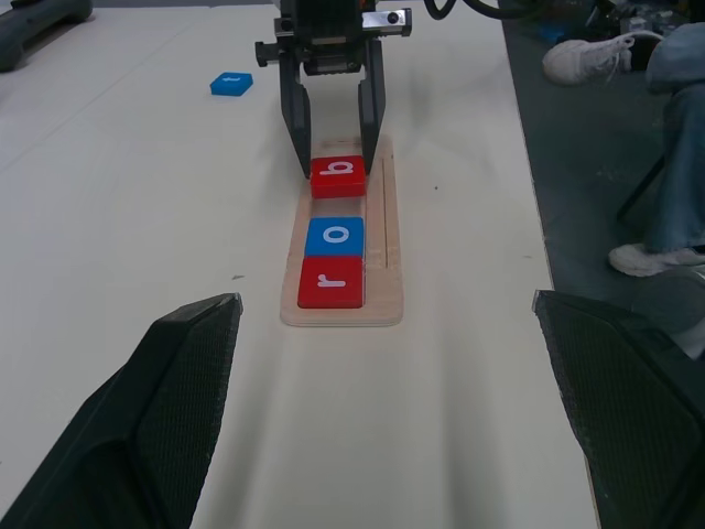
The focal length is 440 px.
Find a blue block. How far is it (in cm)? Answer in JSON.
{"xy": [229, 83], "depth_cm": 39.1}
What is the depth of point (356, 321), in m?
0.206
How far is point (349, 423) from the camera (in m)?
0.174
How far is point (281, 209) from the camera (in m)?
0.271
